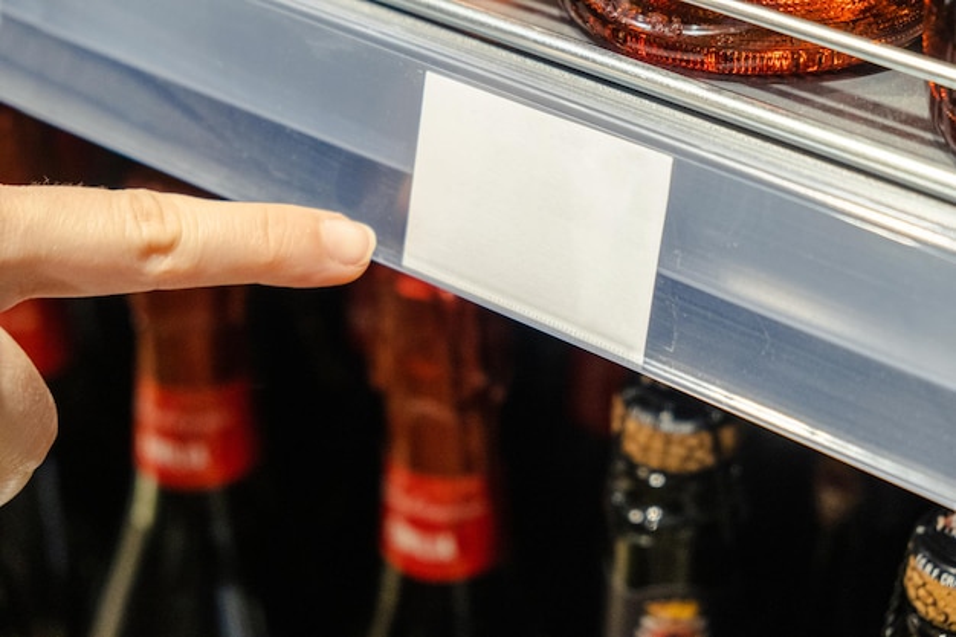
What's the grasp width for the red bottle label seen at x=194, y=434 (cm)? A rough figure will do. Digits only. 3
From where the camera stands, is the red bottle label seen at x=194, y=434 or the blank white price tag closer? blank white price tag
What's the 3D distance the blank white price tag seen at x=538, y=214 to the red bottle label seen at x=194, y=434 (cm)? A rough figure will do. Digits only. 24
